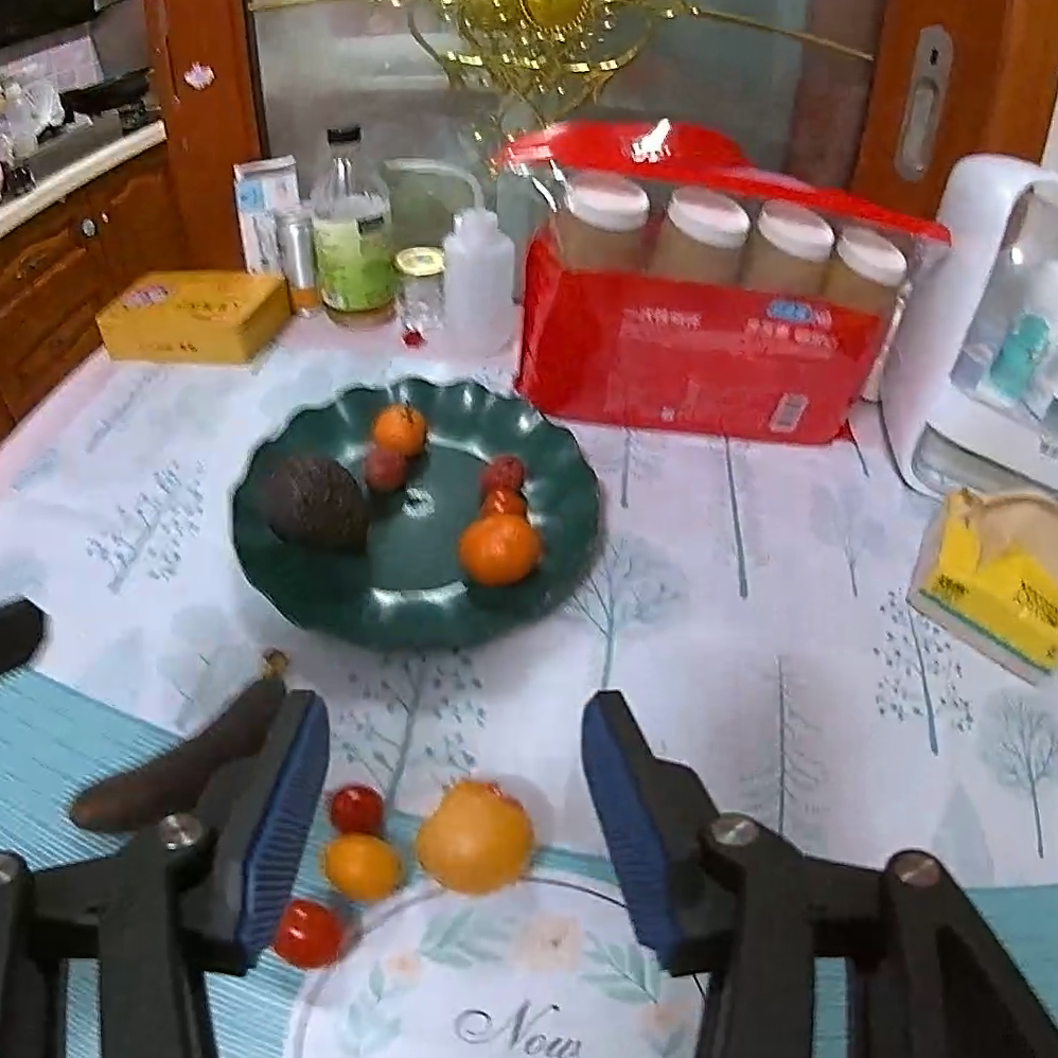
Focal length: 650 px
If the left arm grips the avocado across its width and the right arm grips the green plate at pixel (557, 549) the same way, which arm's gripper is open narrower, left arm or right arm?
left arm
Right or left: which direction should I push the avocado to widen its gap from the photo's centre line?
left
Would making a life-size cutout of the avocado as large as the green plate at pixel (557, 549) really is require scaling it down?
no
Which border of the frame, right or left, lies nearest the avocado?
left
